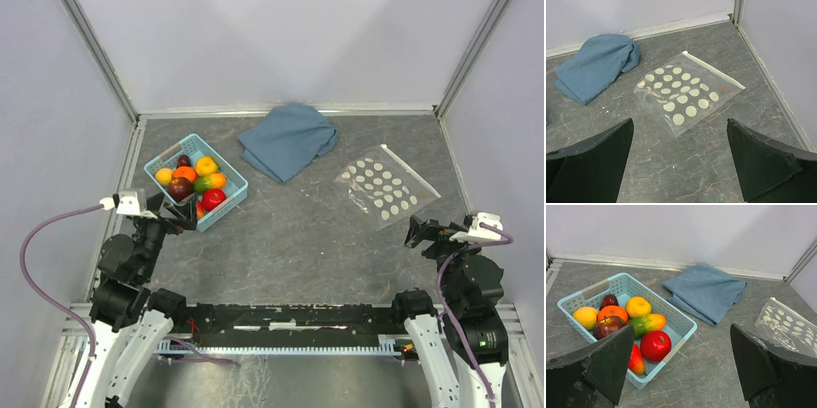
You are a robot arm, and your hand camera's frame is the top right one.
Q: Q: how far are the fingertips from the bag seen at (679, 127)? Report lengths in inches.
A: 12.0
